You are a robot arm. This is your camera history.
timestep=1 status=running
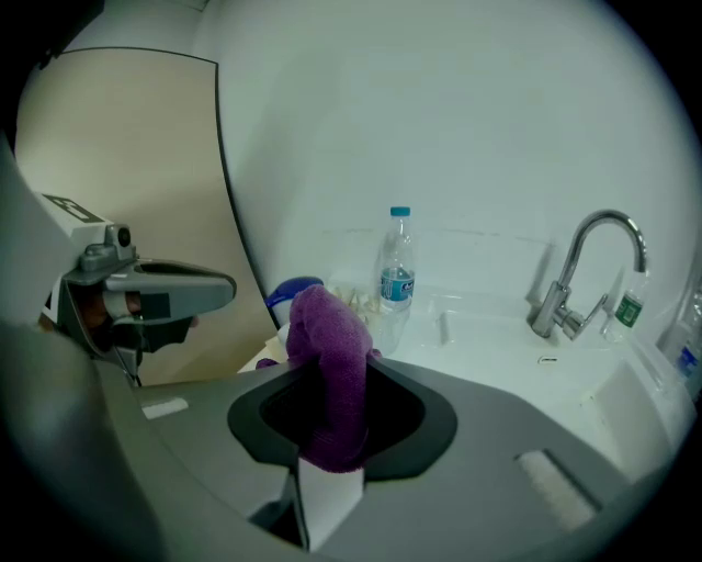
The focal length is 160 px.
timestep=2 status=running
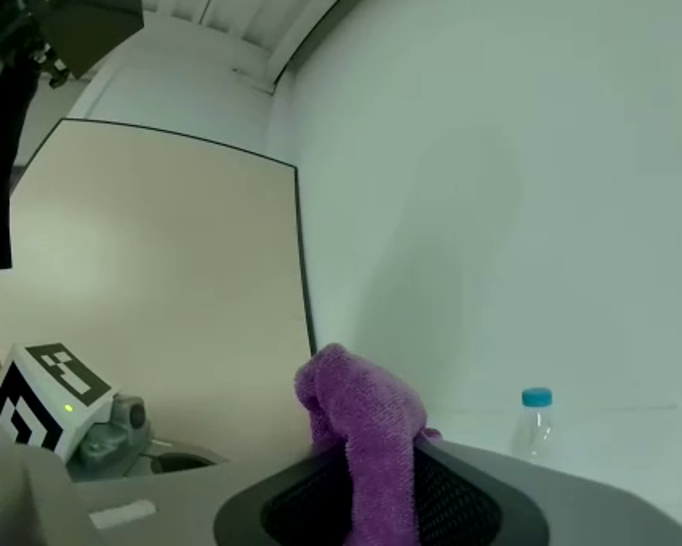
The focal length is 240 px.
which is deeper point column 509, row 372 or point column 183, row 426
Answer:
point column 183, row 426
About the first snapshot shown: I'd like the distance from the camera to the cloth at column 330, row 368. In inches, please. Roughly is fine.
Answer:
3in
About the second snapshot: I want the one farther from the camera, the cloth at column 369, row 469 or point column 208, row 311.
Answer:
point column 208, row 311
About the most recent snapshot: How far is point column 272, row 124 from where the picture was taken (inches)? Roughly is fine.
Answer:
51in
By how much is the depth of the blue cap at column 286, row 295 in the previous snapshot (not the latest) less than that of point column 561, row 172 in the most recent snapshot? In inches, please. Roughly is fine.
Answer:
5in
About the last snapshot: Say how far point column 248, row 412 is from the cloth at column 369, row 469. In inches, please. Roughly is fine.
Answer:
22in
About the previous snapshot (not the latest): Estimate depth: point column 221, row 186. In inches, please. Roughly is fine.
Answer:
17in
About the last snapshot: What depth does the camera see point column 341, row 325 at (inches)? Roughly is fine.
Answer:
23in
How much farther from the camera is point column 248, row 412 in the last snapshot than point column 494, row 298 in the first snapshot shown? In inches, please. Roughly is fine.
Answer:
9in
